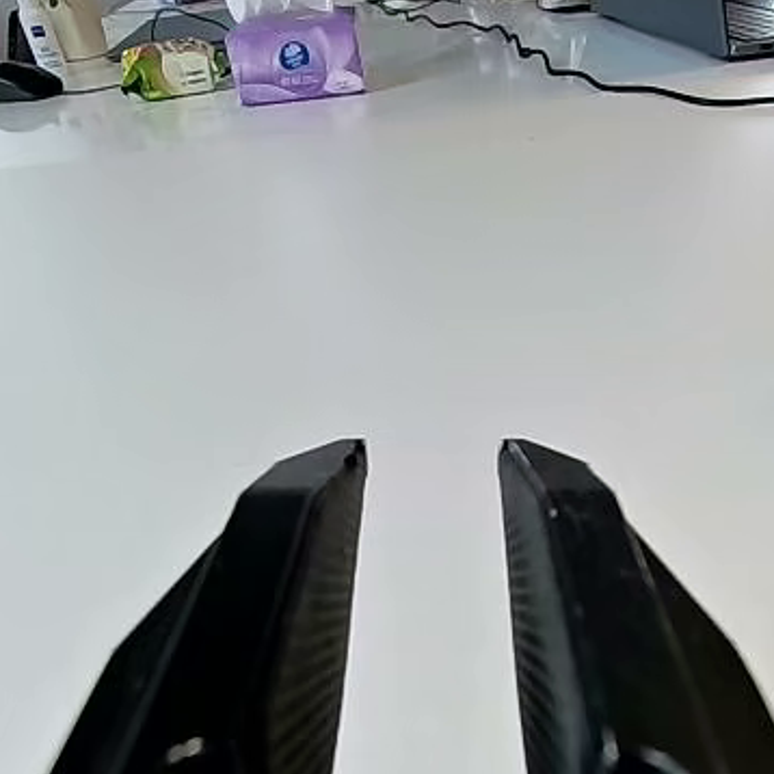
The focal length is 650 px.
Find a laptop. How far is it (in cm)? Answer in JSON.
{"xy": [710, 16], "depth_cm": 56.5}
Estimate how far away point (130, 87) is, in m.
0.667
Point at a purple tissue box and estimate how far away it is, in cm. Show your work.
Position in the image: (297, 57)
Endpoints: (232, 63), (357, 49)
Apparent span = √((357 − 232)² + (63 − 49)²) = 126 px
Physical span ≈ 11.5 cm
Depth = focal length × physical span / apparent span = 650 × 11.5 / 126 = 59.3 cm
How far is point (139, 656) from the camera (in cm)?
6.1
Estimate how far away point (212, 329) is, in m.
0.294
